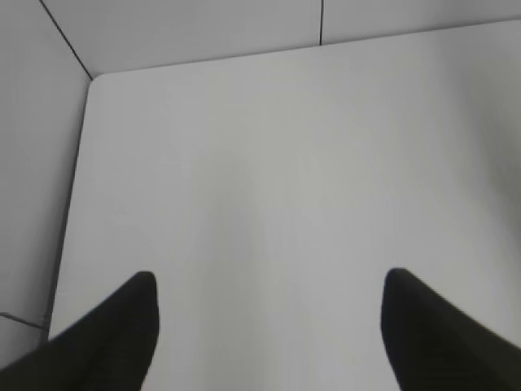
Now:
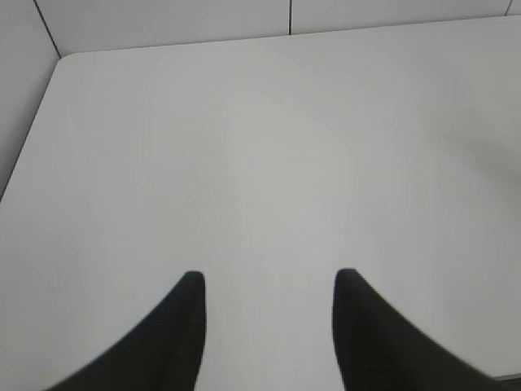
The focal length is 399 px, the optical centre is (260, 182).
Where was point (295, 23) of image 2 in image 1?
[327, 31]
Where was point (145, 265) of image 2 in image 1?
[194, 320]
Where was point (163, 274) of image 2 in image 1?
[211, 331]
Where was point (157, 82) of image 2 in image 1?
[188, 109]
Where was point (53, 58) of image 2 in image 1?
[84, 80]
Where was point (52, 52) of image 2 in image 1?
[82, 74]
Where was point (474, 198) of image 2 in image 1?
[497, 255]
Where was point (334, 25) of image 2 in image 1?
[366, 32]
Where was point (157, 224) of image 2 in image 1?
[201, 277]
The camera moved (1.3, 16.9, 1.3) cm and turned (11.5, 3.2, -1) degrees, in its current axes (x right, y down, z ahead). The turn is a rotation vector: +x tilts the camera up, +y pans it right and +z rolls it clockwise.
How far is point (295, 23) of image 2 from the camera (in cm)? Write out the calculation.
Match in image 1: (327, 31)
Lens distortion: small
With the camera's turn undone = (327, 31) rotated by (-11.5, -3.2, 1) degrees = (303, 119)
Disparity in y = 119 - 23 = 96 px
Pixels from centre = 119 - 182 = -63 px
Depth = (focal length · move down - pixels from centre · move ahead) / disparity = (399 · 16.9 - (-63) · 1.3) / 96 = (6743.1 - (-81.9)) / 96 = 6825 / 96 = 71.1 cm
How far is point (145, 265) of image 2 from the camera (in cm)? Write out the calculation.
Match in image 1: (194, 320)
Lens distortion: small
With the camera's turn undone = (194, 320) rotated by (-11.5, -3.2, 1) degrees = (160, 419)
Disparity in y = 419 - 265 = 154 px
Pixels from centre = 419 - 182 = 237 px
Depth = (focal length · move down - pixels from centre · move ahead) / disparity = (399 · 16.9 - 237 · 1.3) / 154 = (6743.1 - 308.1) / 154 = 6435 / 154 = 41.8 cm
